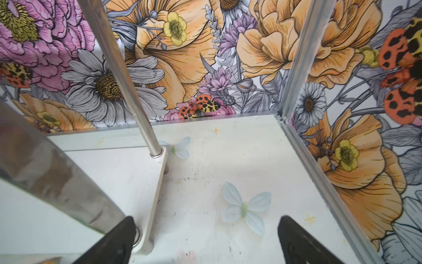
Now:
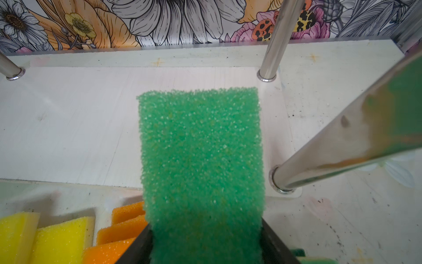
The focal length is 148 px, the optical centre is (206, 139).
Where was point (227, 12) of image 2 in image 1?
[155, 105]
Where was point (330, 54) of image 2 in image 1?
[228, 127]
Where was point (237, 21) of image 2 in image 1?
[164, 109]
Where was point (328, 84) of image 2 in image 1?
[221, 150]
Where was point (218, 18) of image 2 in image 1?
[150, 108]
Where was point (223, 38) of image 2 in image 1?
[158, 119]
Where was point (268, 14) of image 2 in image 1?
[185, 104]
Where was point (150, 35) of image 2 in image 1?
[102, 121]
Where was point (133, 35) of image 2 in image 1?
[89, 121]
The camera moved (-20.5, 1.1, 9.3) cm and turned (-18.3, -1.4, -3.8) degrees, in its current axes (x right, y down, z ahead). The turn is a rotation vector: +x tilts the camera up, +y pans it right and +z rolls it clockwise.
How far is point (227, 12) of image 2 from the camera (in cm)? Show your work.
Same point in image 1: (155, 105)
Lens distortion: small, but non-square pixels can throw off triangulation
Estimated depth: about 36.1 cm
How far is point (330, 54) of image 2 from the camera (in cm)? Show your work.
Same point in image 1: (228, 127)
Lens distortion: small, but non-square pixels can throw off triangulation
Estimated depth: about 35.1 cm
